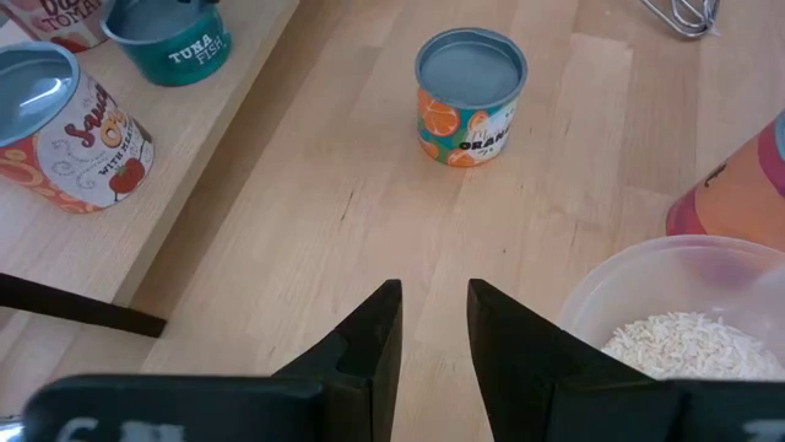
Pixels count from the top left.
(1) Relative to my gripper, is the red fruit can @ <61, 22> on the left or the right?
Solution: left
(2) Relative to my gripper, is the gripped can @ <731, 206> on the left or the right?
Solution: right
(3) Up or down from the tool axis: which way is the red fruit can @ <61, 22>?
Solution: up
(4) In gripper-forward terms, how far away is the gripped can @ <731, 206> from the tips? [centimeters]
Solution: roughly 8.6 centimeters
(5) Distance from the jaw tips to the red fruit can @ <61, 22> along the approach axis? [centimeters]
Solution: roughly 17.8 centimeters
